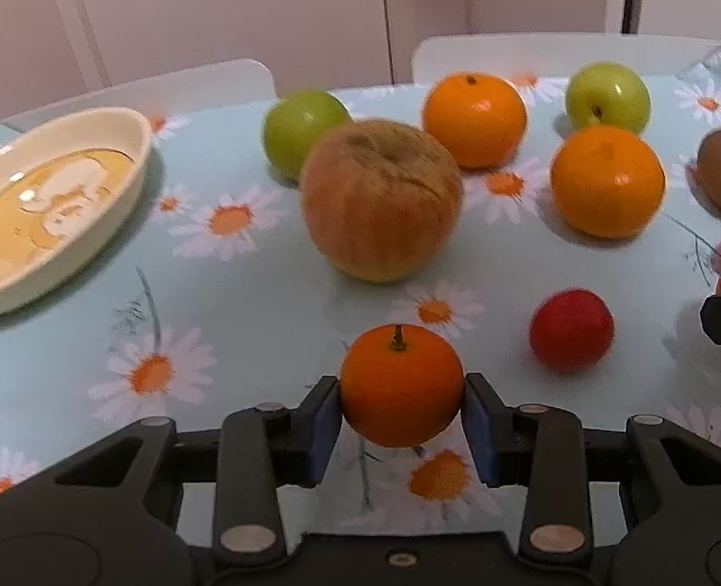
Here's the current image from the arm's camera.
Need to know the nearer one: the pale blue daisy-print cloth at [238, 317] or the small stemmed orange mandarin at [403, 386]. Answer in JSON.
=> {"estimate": "small stemmed orange mandarin"}
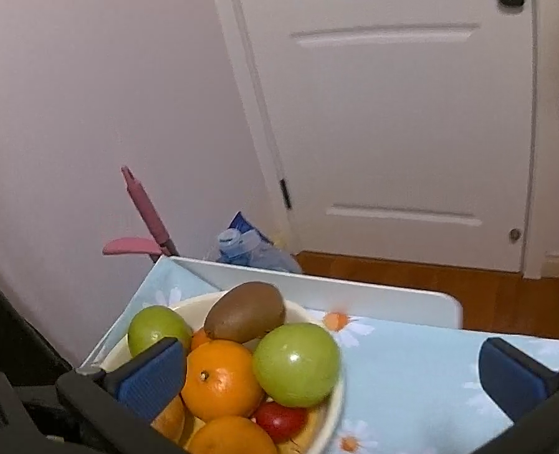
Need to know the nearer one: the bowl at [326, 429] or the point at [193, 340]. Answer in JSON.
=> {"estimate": "bowl at [326, 429]"}
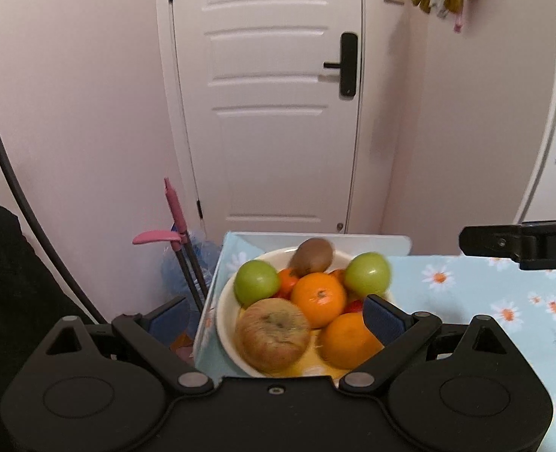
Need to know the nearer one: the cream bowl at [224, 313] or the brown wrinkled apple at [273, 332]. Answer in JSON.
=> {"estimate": "brown wrinkled apple"}
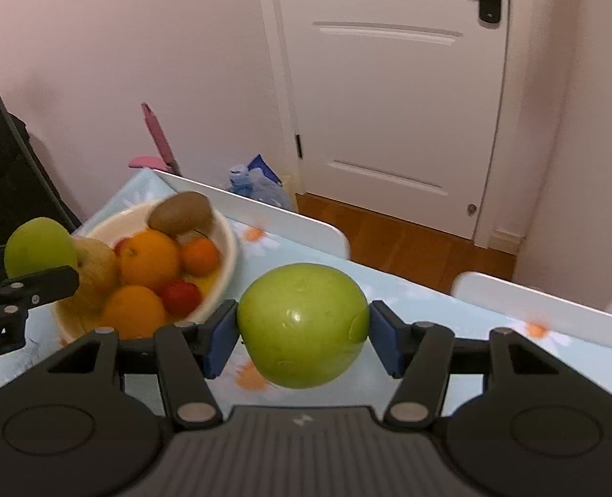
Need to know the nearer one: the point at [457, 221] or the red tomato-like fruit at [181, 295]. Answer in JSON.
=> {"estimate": "red tomato-like fruit at [181, 295]"}
